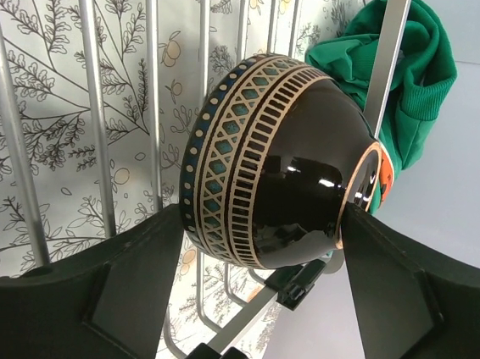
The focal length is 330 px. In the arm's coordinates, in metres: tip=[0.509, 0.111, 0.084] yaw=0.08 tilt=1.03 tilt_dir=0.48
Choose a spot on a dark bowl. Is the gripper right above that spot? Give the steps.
Dark bowl: at (272, 155)
Going straight down, the gripper lands at: (260, 209)
Gap right in the image ~ -0.007 m (measured in the arm's xy plane; from this camera angle, the point appears right of the landing spot)
Gap up in the image ~ 0.035 m
Image right, in the arm's axes = (cos(yaw), sin(yaw)) = (cos(0.08), sin(0.08)) = (0.997, 0.080)
Image up, in the arm's axes = (-sin(yaw), cos(yaw)) = (-0.080, 0.997)
Move = gap right * image right + gap up * image up = -0.007 * (0.997, 0.080) + 0.035 * (-0.080, 0.997) = (-0.010, 0.034) m
Target = tip + move = (0.509, 0.111) + (-0.010, 0.034) = (0.499, 0.145) m
Length of the move = sqrt((-0.010)**2 + 0.034**2) = 0.035 m
Lined up (within 0.02 m)? 0.035 >= 0.02, so no
